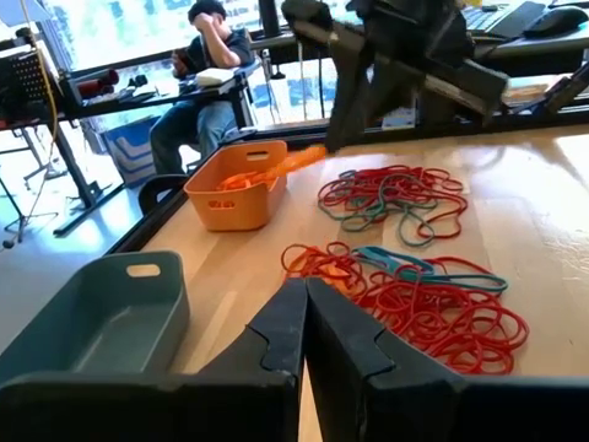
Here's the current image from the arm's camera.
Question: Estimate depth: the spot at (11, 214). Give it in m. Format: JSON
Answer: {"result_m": 2.98}

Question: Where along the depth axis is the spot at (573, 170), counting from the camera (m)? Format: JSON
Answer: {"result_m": 0.46}

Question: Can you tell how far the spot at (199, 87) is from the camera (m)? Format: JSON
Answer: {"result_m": 1.87}

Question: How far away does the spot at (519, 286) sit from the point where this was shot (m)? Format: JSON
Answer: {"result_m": 0.32}

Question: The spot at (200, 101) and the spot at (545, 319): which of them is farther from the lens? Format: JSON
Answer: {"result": "spot at (200, 101)"}

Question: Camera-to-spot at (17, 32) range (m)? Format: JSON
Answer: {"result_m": 1.94}

